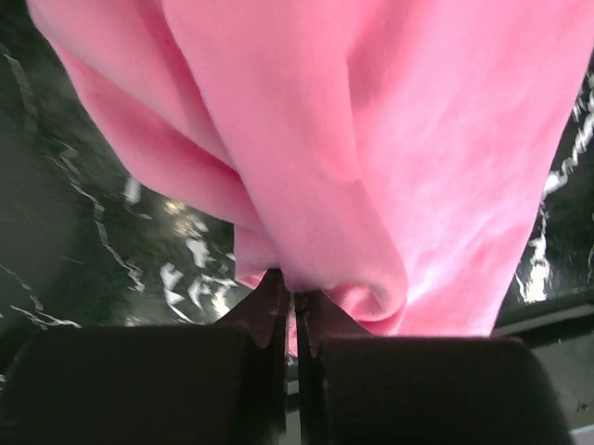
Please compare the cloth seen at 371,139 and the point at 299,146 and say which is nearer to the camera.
the point at 299,146
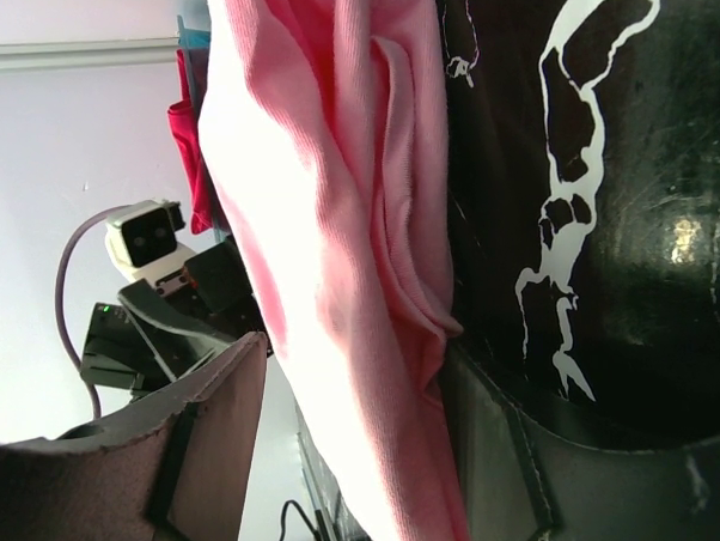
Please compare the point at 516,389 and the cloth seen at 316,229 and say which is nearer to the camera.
the point at 516,389
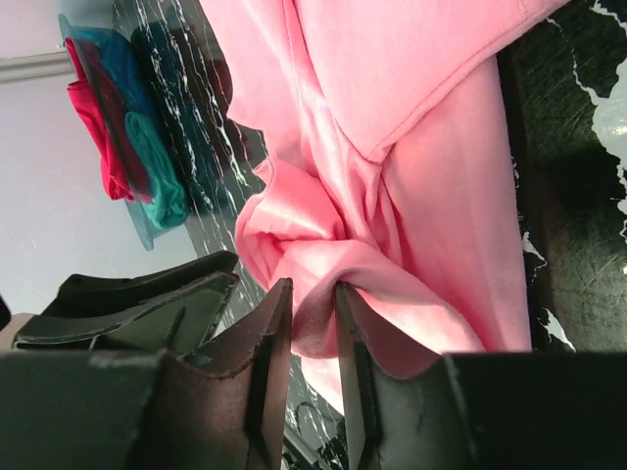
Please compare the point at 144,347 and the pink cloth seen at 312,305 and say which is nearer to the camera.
the pink cloth seen at 312,305
